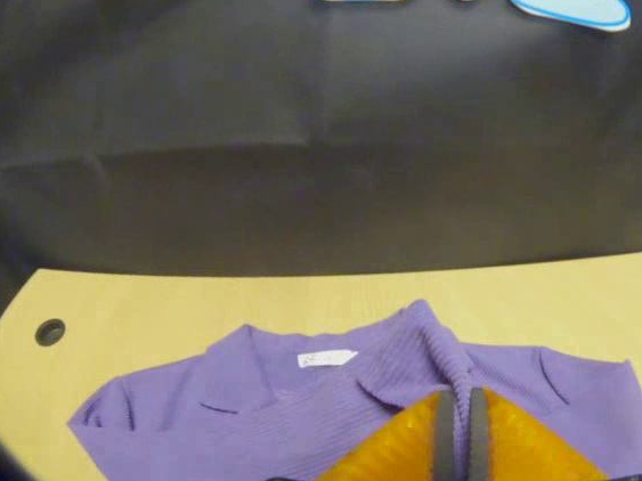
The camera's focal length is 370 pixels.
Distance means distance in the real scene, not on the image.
**Question:** what is distance between the spot at pixel (227, 143) and the spot at pixel (300, 147)
Roughly is fine. Answer in a sentence.
**Answer:** The actual distance between the spot at pixel (227, 143) and the spot at pixel (300, 147) is close to 87 mm.

**Question:** The spot at pixel (173, 376) — depth? Roughly is fine. Answer in a sentence.
**Answer:** The picture puts the spot at pixel (173, 376) at a depth of 284 mm.

**Question:** From the camera's point of view, is the spot at pixel (300, 147) more than 200 mm away? Yes or no?
**Answer:** yes

**Question:** How much distance separates the camera from the spot at pixel (227, 143)? Roughly is fine. Answer in a sentence.
**Answer:** The scene depth at the spot at pixel (227, 143) is 398 mm.

